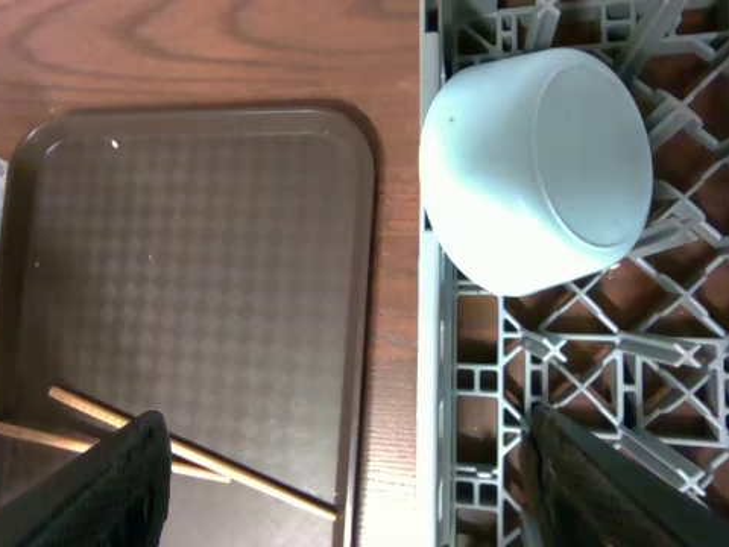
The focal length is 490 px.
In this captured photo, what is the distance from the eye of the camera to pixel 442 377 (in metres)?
0.242

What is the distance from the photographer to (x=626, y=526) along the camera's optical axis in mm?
65

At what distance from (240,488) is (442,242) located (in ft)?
0.764

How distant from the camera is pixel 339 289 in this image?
0.336m

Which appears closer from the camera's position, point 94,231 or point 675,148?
point 675,148

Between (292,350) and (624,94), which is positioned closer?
(624,94)

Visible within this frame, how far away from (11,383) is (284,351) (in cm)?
23.7

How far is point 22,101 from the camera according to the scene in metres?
0.403

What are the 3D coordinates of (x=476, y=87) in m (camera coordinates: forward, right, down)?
(0.220, 0.049, -0.082)

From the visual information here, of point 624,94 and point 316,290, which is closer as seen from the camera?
point 624,94

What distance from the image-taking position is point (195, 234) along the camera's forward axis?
360 mm

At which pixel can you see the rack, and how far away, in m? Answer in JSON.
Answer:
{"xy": [442, 397], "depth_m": 0.247}

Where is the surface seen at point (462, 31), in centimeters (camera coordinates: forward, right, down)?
(31.6, 6.2, -15.5)

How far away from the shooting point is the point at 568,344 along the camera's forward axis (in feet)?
0.975

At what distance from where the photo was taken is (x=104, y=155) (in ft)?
1.248

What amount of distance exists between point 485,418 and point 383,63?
0.807ft

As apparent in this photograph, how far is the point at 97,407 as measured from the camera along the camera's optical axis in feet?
1.192

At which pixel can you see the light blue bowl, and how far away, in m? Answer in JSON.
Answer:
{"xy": [536, 167], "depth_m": 0.201}

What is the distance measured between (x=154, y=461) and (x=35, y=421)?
1.233ft
